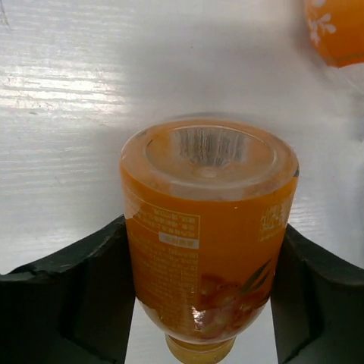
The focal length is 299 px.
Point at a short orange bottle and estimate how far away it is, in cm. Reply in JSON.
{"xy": [211, 228], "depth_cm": 8.2}
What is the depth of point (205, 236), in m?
0.08
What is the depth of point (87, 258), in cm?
8.2
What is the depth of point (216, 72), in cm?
14.5
